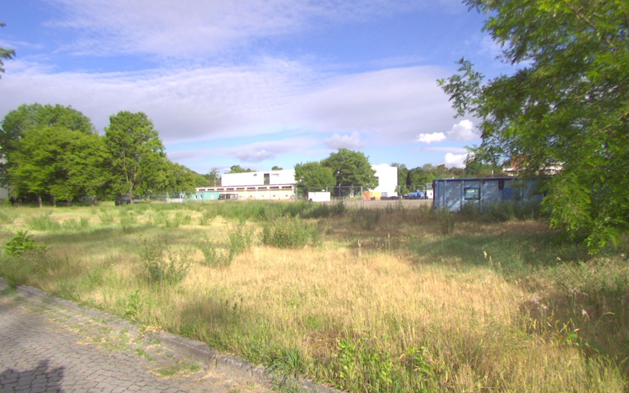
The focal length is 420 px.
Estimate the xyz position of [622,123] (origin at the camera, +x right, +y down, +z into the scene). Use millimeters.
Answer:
(4658, -1077, 6218)

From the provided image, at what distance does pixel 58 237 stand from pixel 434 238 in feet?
41.3

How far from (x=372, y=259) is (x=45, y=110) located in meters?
87.7

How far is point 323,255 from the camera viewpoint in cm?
964

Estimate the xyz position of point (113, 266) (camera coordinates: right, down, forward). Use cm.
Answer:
(-435, 147, 933)

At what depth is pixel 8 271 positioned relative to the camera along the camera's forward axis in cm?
854

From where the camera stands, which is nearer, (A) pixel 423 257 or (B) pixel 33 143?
(A) pixel 423 257

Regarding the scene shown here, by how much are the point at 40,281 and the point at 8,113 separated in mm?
81922

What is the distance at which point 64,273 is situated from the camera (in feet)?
25.7

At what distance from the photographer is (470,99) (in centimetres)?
863

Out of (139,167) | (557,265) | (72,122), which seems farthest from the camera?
(72,122)

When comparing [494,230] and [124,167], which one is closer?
[494,230]

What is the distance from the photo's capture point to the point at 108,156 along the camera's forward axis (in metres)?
47.5

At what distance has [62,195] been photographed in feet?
192

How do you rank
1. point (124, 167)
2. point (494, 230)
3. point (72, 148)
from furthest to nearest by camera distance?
point (72, 148) > point (124, 167) > point (494, 230)

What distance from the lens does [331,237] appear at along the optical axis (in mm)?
14088

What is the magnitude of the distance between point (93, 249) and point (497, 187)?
14292 mm

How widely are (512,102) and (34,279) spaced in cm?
967

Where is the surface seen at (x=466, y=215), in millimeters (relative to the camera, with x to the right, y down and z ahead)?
(5961, 709, 16298)

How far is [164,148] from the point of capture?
53.2 m

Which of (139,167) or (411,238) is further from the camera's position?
(139,167)

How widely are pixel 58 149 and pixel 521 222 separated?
195 ft

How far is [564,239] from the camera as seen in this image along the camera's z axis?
25.9ft
